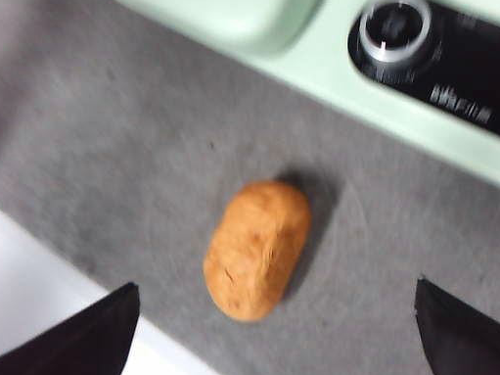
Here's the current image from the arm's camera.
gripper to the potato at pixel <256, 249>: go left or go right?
left
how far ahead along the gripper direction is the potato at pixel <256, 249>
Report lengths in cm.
12 cm
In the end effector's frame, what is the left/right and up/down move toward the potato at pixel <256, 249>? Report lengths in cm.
left by 1 cm, down by 5 cm
